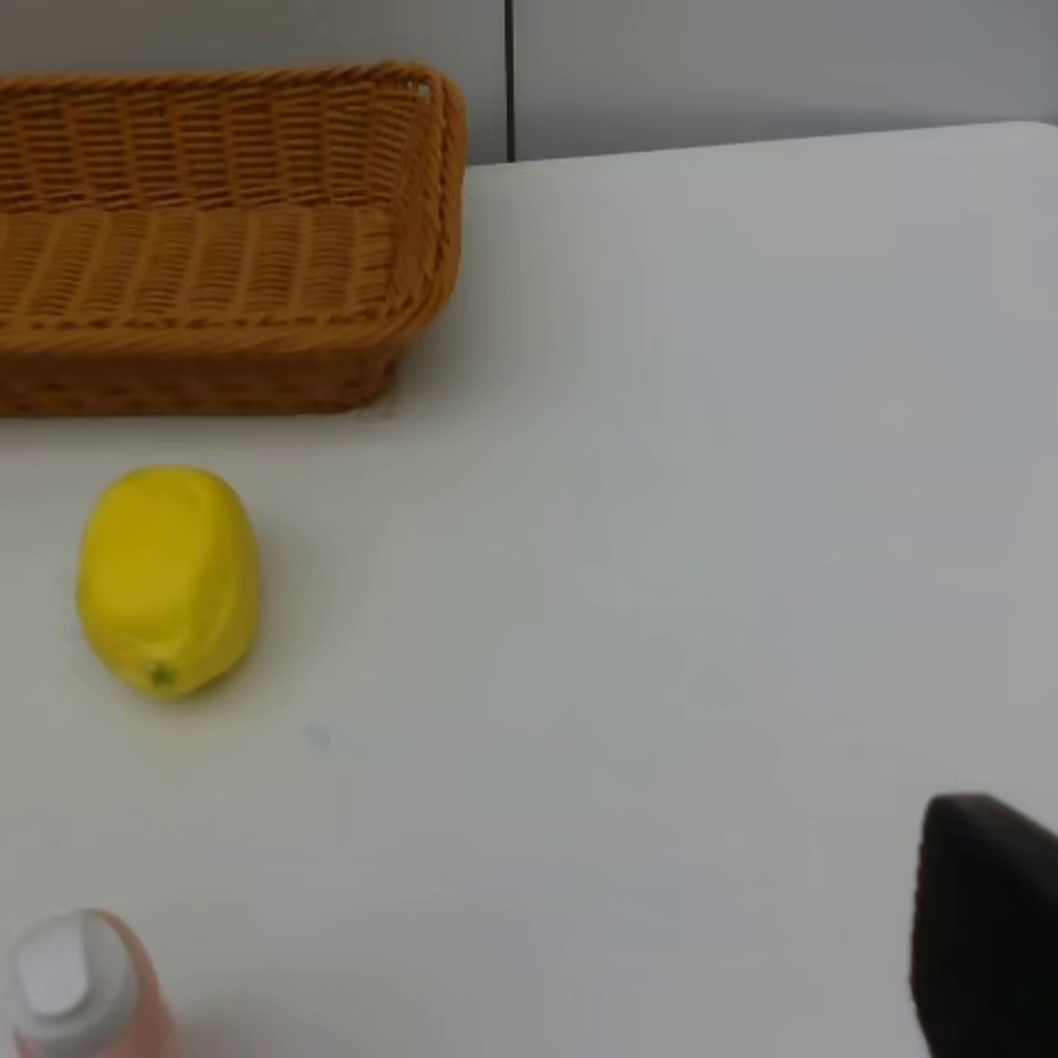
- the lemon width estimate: 2 inches
